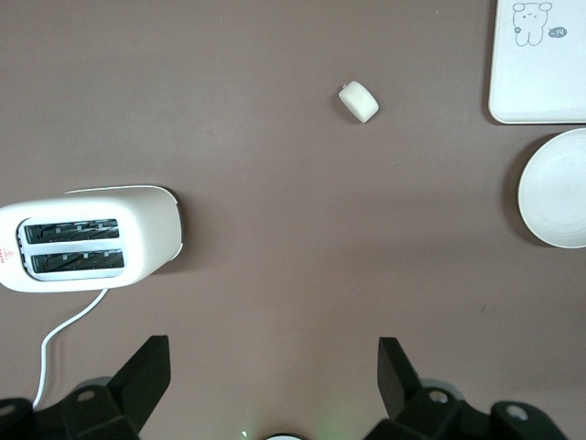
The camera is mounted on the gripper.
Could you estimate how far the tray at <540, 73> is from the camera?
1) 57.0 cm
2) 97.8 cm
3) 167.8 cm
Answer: 1) 57.0 cm
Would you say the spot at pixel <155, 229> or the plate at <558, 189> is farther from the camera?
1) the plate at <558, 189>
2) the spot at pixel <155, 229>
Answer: 1) the plate at <558, 189>
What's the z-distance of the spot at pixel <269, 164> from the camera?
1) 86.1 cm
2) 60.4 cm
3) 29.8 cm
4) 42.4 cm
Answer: 2) 60.4 cm
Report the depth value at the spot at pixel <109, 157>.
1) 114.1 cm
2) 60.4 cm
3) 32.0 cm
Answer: 2) 60.4 cm
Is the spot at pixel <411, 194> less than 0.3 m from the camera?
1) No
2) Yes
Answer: 1) No
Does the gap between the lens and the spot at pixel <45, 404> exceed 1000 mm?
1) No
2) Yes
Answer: 1) No
